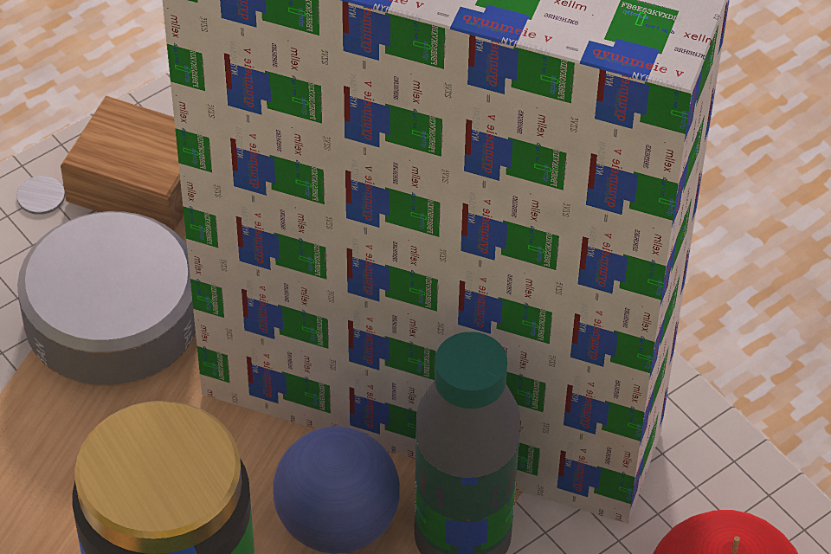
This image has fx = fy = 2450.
From where the camera is, is the bottle at pixel (x=467, y=451) the more distant one compared to the coin at pixel (x=41, y=195)? Answer yes or no.
Answer:
no
Please compare the point at (x=727, y=83) and the point at (x=362, y=479) and say which is nearer to the camera. Reply in plain English.
Answer:
The point at (x=362, y=479), by the look of it.
Would you say the can at pixel (x=107, y=298) is behind the point at (x=700, y=223), depth-wise, from the camera's view? Answer yes or no.
Answer:
no
I'd like the distance from the camera to the block at pixel (x=126, y=164). Measure in meters. Round it. Reply in plain English.
Answer:
The camera is 1.2 meters from the block at pixel (x=126, y=164).
